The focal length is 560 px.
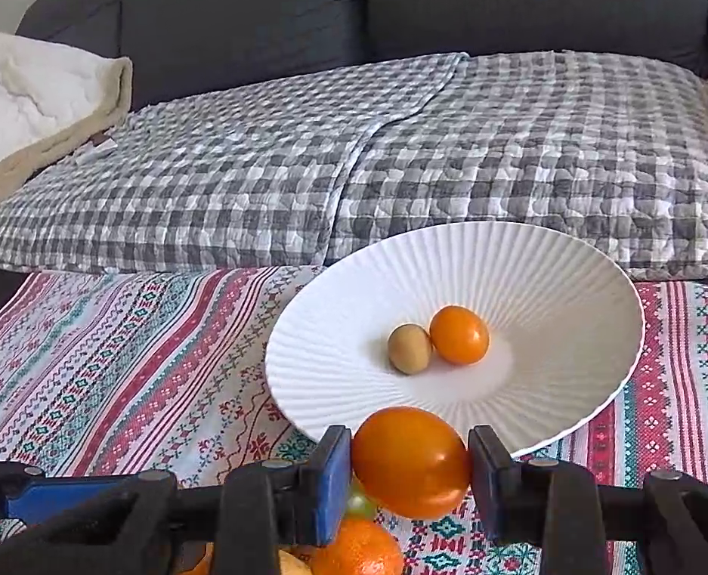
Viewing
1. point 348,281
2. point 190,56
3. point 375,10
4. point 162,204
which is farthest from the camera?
point 190,56

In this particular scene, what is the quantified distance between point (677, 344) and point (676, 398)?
45 millimetres

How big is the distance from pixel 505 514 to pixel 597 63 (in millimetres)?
719

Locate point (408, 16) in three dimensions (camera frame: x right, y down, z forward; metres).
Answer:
(0.080, -0.440, 0.834)

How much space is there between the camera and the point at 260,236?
472mm

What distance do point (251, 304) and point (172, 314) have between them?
0.076 m

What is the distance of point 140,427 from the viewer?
337mm

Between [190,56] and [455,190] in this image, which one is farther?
[190,56]

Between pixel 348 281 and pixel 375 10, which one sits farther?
pixel 375 10

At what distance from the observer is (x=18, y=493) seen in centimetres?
15.2

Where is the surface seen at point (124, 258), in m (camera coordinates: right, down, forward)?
(-0.235, -0.030, 0.542)

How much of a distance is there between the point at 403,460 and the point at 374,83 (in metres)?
0.696

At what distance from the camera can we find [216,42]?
982 millimetres

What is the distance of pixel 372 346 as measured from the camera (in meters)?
0.342

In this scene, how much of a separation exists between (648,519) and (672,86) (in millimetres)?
664

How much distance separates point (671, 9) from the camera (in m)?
0.629

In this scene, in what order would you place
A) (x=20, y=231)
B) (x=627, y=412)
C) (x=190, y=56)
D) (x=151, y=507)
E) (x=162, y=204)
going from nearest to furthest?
(x=151, y=507)
(x=627, y=412)
(x=162, y=204)
(x=20, y=231)
(x=190, y=56)

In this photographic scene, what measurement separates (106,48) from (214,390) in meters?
1.082

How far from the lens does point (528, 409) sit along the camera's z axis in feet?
0.851

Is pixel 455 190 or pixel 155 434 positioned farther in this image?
pixel 455 190

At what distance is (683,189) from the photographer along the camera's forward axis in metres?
0.344

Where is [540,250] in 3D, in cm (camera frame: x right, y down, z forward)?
(12.0, -2.5, 34.9)

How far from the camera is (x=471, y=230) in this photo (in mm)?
382
